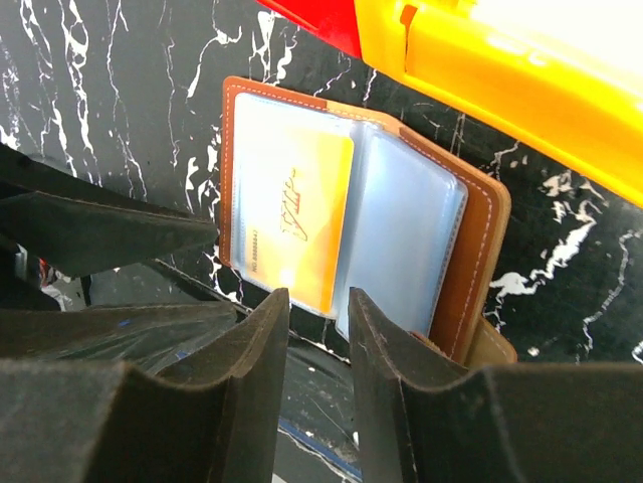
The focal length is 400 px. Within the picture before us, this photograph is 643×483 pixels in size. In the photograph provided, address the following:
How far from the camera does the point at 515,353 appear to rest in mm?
148

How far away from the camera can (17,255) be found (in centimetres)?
17.9

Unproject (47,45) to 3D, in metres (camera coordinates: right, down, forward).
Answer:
(-0.185, -0.134, 0.263)

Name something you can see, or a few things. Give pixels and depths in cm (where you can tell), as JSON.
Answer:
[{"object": "card holder", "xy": [487, 262]}, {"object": "credit card", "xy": [296, 216], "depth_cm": 17.9}, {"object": "worktop", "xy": [121, 111], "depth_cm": 24.5}]

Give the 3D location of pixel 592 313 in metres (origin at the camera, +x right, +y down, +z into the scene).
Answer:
(0.098, 0.025, 0.141)

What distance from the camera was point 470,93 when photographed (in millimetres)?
104

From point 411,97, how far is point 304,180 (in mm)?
54

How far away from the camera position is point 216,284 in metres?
0.25

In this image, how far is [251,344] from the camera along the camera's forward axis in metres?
0.09

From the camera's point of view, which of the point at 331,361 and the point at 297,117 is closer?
the point at 297,117

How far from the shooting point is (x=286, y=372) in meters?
0.25

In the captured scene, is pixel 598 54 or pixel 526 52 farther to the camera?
pixel 598 54

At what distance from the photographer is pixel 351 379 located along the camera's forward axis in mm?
225

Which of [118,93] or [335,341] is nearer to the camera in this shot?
[335,341]

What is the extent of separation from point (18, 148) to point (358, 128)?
337mm

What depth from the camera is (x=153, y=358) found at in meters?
0.17

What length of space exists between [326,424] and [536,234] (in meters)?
0.18

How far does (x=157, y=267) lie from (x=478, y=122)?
24.3 centimetres
